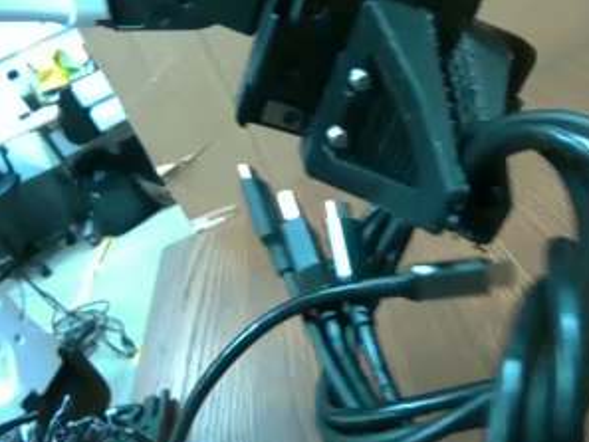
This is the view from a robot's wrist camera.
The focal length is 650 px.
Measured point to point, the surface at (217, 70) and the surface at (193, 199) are 203 millimeters apart.
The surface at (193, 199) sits 1007 millimeters from the camera.
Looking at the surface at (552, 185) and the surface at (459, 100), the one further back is the surface at (552, 185).
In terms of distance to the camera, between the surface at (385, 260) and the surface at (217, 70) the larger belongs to the surface at (217, 70).
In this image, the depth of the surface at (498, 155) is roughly 157 millimeters.
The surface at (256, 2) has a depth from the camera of 273 millimeters.
